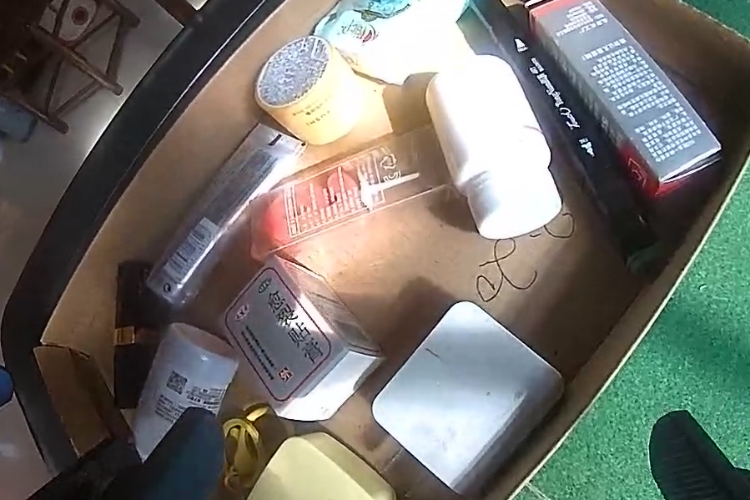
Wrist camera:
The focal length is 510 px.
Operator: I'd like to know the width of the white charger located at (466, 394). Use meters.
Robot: 0.045 m.
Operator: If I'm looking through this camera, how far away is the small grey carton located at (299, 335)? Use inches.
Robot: 6.3 in.
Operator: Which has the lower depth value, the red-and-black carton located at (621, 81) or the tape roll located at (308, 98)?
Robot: The red-and-black carton.
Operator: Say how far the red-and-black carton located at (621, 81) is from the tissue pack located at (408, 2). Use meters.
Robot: 0.106 m.
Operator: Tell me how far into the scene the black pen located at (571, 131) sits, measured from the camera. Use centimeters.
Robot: 18.0 cm.
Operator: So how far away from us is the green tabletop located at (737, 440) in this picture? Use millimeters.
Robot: 150 mm.
